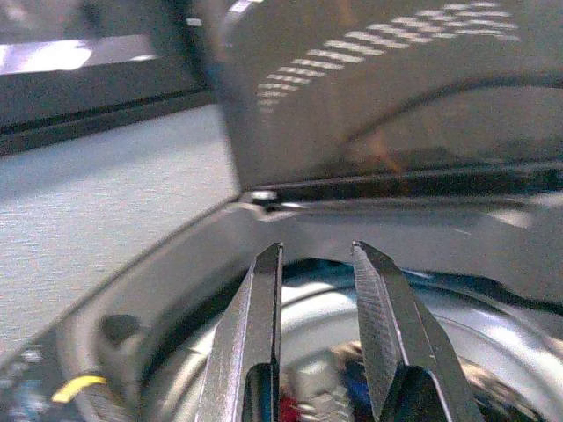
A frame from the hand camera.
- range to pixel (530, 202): 0.275 m.
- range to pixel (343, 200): 0.405 m.
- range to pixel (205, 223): 0.463 m.
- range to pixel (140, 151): 0.583 m.
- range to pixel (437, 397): 0.063 m.
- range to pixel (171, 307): 0.430 m.
